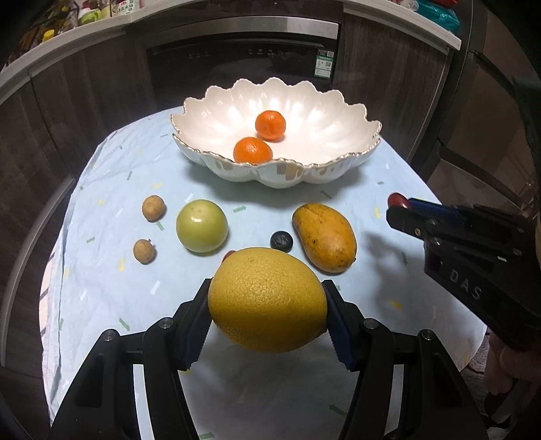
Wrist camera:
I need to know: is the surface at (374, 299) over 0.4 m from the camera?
No.
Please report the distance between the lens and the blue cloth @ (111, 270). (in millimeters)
The depth is 166 mm.
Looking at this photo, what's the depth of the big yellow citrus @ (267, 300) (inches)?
Approximately 3.1 in.
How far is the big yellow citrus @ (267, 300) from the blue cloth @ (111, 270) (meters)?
Just about 0.182 m.
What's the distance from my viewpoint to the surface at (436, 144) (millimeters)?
Roughly 418 mm.
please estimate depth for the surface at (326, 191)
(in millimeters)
Looks like 238 mm.
